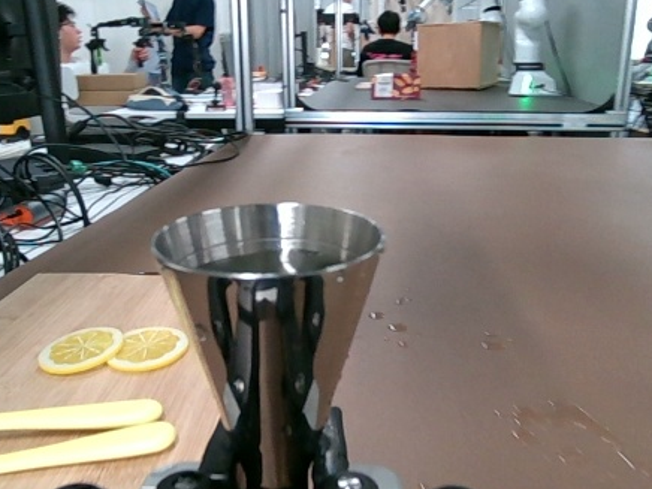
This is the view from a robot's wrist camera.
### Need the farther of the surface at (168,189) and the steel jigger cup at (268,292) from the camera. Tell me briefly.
The surface at (168,189), by depth.

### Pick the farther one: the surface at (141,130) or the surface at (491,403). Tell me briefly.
I think the surface at (141,130).

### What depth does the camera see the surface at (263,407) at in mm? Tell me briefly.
112 mm from the camera.

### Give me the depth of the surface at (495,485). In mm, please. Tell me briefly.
Around 313 mm.

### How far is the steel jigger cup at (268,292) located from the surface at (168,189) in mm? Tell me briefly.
Just about 900 mm.

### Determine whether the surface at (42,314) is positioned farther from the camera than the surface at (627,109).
no

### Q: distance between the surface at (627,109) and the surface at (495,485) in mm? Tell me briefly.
Close to 2057 mm.

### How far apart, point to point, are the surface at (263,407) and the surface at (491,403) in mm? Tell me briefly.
About 306 mm, straight-line.

